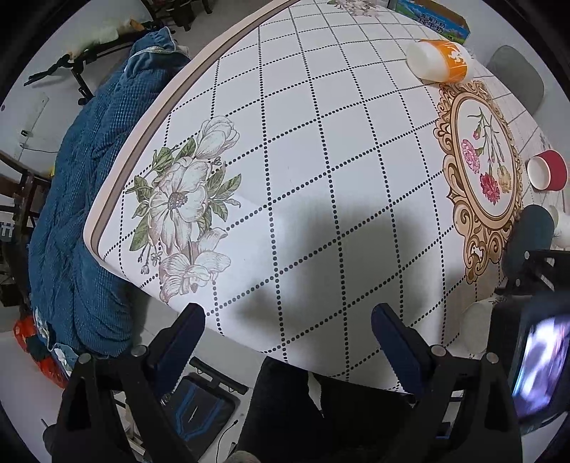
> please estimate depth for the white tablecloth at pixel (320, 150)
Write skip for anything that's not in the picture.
194 mm
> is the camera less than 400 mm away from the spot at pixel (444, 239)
yes
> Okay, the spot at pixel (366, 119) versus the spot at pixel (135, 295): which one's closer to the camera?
the spot at pixel (366, 119)
